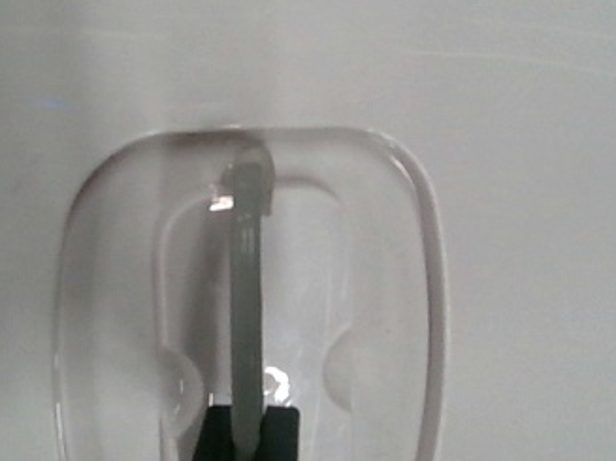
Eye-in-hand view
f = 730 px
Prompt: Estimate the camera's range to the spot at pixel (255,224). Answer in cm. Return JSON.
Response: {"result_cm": 17.6}

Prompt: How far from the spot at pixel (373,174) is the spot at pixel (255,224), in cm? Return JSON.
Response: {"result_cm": 4.2}

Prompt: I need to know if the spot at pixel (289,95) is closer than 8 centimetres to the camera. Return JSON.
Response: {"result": false}

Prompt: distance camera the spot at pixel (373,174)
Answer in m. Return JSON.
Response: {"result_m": 0.200}

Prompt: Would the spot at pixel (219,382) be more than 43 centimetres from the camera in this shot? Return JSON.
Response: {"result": false}

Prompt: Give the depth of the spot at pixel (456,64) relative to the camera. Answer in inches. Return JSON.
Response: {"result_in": 7.9}

